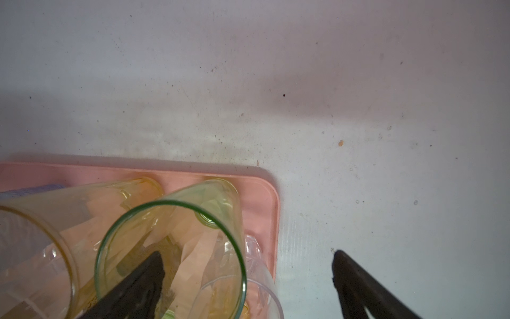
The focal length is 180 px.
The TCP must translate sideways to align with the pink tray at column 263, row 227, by 2.7 cm right.
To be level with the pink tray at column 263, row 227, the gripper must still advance 11.2 cm.
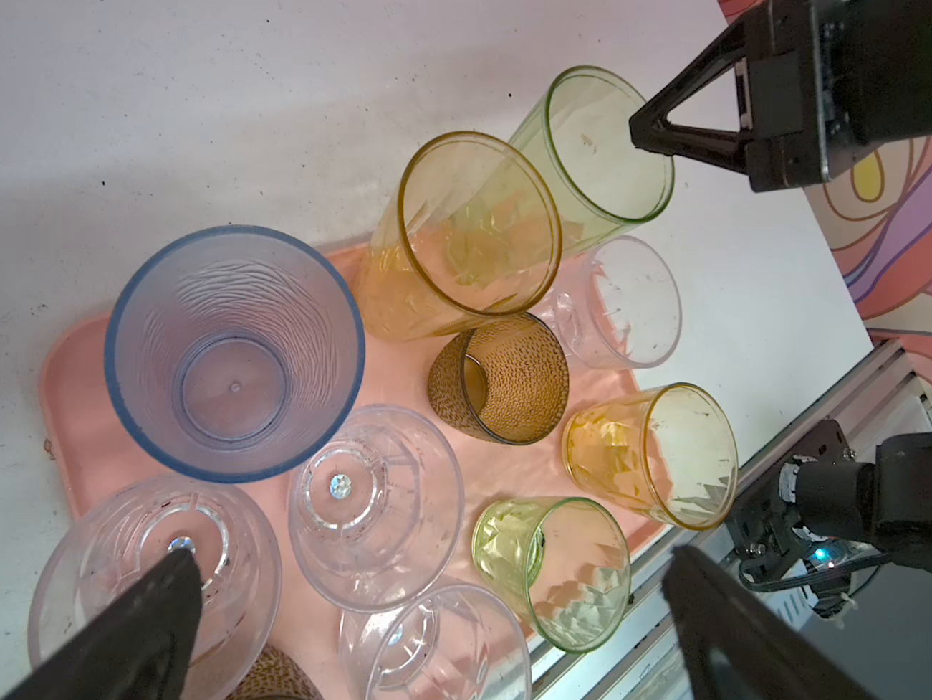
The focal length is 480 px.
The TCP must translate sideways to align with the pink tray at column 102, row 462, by 17.3 cm left.
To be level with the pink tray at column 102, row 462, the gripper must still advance 13.3 cm.
